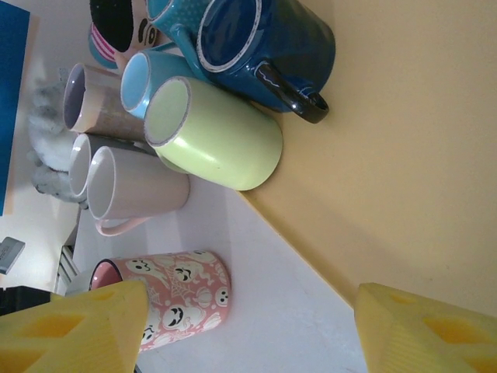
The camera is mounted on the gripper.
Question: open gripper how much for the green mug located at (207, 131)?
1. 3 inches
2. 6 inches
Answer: 1.

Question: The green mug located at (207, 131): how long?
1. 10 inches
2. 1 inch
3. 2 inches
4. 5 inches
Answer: 4.

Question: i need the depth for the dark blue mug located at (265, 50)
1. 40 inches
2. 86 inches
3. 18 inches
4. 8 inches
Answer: 4.

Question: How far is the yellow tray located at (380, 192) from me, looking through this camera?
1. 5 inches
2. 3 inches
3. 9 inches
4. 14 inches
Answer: 3.

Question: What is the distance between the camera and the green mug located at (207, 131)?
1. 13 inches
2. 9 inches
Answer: 2.

